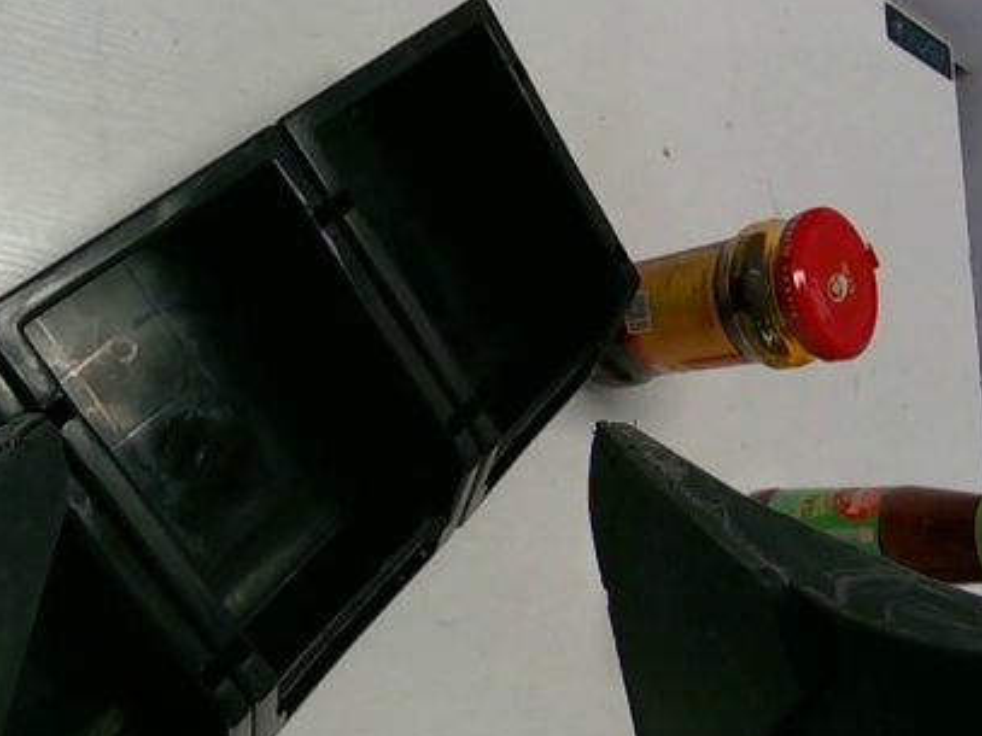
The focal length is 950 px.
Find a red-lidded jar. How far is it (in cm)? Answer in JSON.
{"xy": [785, 293], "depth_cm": 38.4}
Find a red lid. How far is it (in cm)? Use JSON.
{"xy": [826, 264], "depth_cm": 39.2}
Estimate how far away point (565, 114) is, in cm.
51.7
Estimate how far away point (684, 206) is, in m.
0.566
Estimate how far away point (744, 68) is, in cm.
62.6
